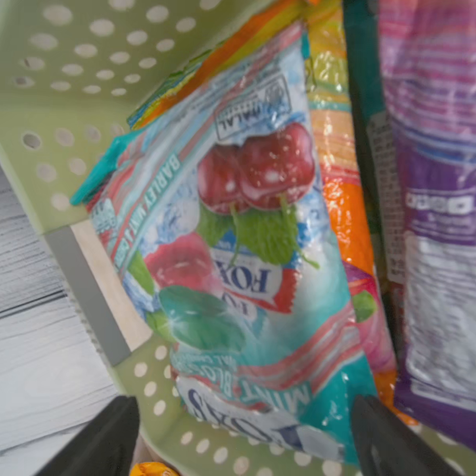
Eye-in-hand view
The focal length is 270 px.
How far must the jaws travel forward to reach the level of the basket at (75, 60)? Answer in a sentence. Answer: In the gripper's forward direction, the gap from the tips to the basket measures 6.7 centimeters.
aim check on the basket, tolerance 5 centimeters
Answer yes or no. Answer: No.
